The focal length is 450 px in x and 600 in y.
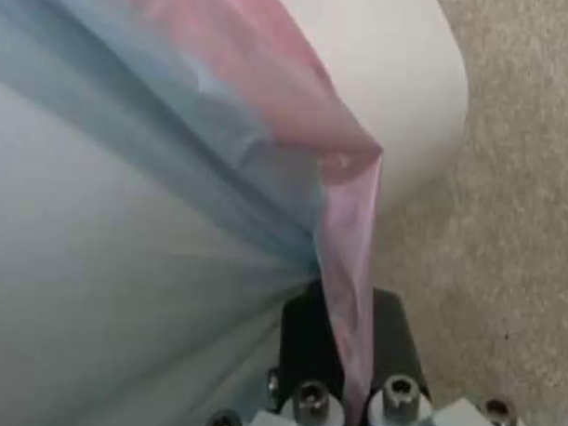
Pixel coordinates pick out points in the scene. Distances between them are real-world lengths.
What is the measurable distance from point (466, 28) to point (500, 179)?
125 millimetres

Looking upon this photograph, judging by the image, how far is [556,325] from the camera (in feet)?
1.028

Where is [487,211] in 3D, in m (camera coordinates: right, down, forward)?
(0.170, -0.001, 0.369)

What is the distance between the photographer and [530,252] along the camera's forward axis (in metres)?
0.339

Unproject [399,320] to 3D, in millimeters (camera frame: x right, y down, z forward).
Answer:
(29, 20, 112)

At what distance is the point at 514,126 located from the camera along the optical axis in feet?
1.232

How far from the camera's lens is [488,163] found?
381mm

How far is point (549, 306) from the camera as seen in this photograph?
319 millimetres

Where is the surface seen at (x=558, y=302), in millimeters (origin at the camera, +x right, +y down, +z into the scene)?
(200, 49, 317)

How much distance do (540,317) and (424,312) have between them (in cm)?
8.9

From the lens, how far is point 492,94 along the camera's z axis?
395mm

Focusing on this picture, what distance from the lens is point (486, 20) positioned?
41.7 cm

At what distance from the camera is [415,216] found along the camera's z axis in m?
0.406

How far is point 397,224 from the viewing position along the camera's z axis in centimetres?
41.4
